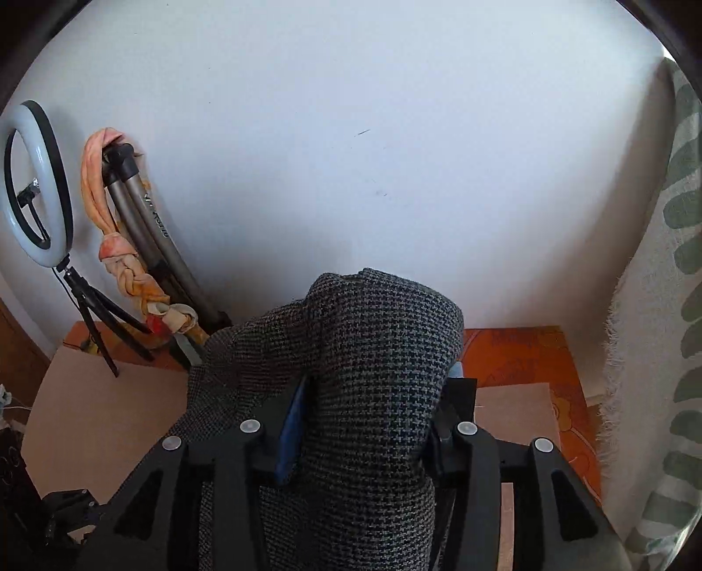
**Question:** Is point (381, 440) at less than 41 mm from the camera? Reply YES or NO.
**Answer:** NO

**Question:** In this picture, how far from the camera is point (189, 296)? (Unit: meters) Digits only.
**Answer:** 0.264

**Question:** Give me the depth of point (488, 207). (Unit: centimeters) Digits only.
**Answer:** 20.1

